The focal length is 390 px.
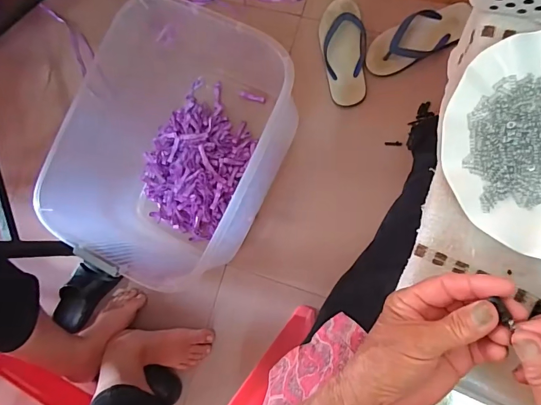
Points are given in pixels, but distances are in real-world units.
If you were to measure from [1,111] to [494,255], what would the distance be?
117.7 cm

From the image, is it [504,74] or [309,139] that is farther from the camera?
[309,139]

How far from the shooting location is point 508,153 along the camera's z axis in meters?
0.309

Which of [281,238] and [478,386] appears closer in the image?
[478,386]

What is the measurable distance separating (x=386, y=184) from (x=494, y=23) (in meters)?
0.522

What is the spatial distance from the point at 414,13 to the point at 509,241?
65.7 cm

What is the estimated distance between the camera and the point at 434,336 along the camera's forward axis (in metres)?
0.257

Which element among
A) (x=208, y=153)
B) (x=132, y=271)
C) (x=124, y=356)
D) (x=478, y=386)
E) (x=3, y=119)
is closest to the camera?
(x=478, y=386)

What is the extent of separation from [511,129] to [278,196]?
0.590 meters

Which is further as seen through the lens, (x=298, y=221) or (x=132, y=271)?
(x=298, y=221)

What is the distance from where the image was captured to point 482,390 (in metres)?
0.304

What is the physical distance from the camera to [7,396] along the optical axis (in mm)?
1051

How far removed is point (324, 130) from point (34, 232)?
0.707 metres

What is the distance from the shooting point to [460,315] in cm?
25.7

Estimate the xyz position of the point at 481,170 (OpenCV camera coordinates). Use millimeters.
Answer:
(175, -27, 309)

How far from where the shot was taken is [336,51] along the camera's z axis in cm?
84.7

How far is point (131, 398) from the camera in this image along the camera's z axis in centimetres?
64.9

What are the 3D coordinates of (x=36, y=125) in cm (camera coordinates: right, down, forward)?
(-62.5, -20.5, 110.4)

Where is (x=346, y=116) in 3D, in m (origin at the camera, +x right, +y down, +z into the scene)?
(0.170, -0.190, 0.850)

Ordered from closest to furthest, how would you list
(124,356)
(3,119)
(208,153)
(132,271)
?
(132,271) < (124,356) < (208,153) < (3,119)

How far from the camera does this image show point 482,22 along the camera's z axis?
1.102 ft

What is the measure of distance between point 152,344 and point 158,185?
35.0 centimetres

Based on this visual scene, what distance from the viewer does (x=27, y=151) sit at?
1.075m
